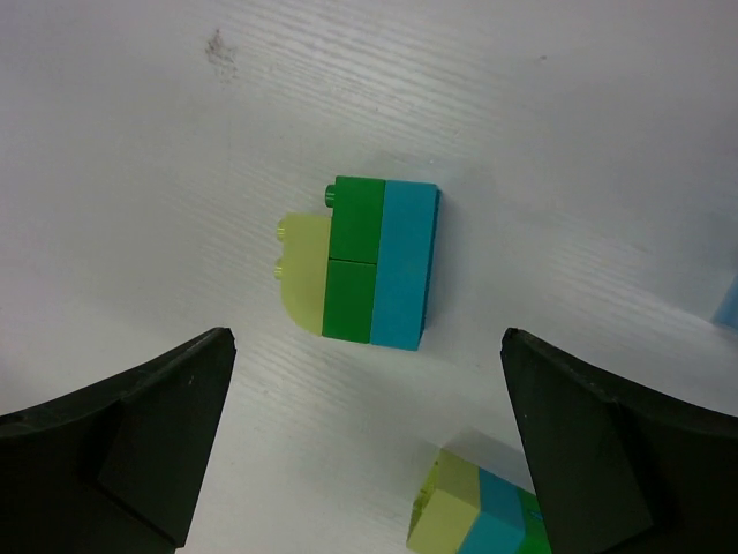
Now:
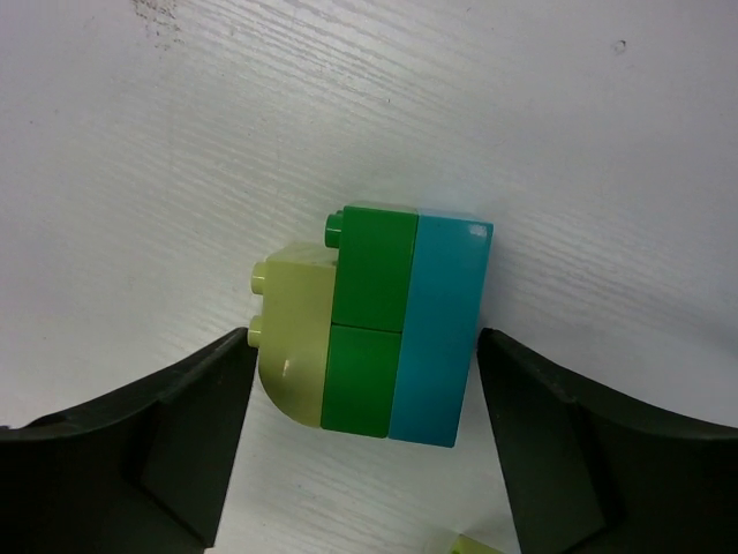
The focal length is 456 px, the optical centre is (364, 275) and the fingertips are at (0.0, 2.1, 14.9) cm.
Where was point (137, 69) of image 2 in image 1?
[208, 97]
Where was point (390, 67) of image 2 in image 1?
[377, 86]
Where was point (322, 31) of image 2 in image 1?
[330, 64]
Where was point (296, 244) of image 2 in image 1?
[310, 211]
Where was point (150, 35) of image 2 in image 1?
[217, 74]
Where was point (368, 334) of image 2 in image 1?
[353, 265]
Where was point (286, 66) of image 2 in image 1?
[306, 89]
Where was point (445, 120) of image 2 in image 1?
[416, 121]
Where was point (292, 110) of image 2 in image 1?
[309, 119]
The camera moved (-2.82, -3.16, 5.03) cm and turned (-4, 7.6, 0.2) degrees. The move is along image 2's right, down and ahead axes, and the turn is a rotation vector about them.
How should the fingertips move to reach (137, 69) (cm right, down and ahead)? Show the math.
Same point in image 1: (208, 97)
Lens distortion: small
Corrected for the turn = (208, 97) rotated by (4, -7.6, -0.2) degrees = (130, 48)
Disparity in y = 48 − 69 = -21 px
Pixels from centre = 48 − 275 = -227 px
Depth = (focal length × move down − pixels from centre × move ahead) / disparity = (456 × (-3.16) − (-227) × 5.03) / (-21) = (-1440.96 − (-1141.81)) / (-21) = -299.15 / (-21) = 14.2 cm
Right of the camera = (x − centre x) × depth / focal length = (137 − 364) × 14.2 / 456 = -7.1 cm
Down from the camera = (y − centre y) × depth / focal length = (69 − 275) × 14.2 / 456 = -6.4 cm
From the fingertips = (right, down, depth) − fingertips = (-7.1, -6.4, 14.2) − (0.0, 2.1, 14.9) = (-7.1, -8.5, -0.7) cm
Is that point where the fingertips would close? no
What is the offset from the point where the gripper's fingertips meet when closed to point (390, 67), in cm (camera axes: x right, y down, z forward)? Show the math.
Same point in image 1: (377, 86)
Lens distortion: small
Corrected for the turn = (377, 86) rotated by (4, -7.6, -0.2) degrees = (315, 46)
Disparity in x = 315 − 390 = -75 px
Pixels from centre = 315 − 364 = -49 px
Depth = (focal length × move right − pixels from centre × move ahead) / disparity = (456 × (-2.82) − (-49) × 5.03) / (-75) = (-1285.92 − (-246.47)) / (-75) = -1039.45 / (-75) = 13.9 cm
Right of the camera = (x − centre x) × depth / focal length = (390 − 364) × 13.9 / 456 = 0.8 cm
Down from the camera = (y − centre y) × depth / focal length = (67 − 275) × 13.9 / 456 = -6.3 cm
From the fingertips = (right, down, depth) − fingertips = (0.8, -6.3, 13.9) − (0.0, 2.1, 14.9) = (0.8, -8.4, -1.0) cm
Is that point where the fingertips would close? no
